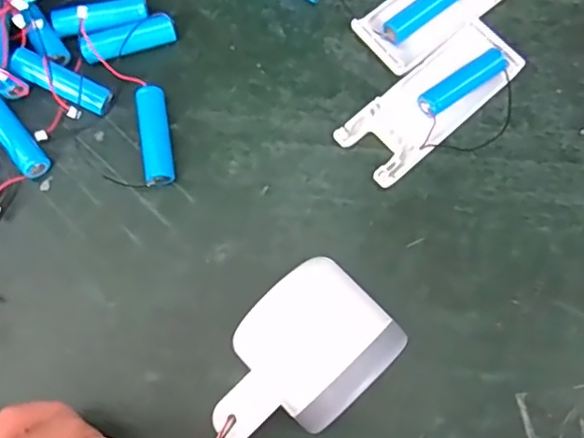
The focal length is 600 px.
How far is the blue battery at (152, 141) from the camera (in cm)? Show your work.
Edge pixels: (147, 85), (161, 184)
Physical size ≈ 5.2 cm
Size in pixels = √((161 - 147)² + (184 - 85)²) = 100 px
Depth = focal length × physical size / size in pixels = 600 × 5.2 / 100 = 31.2 cm
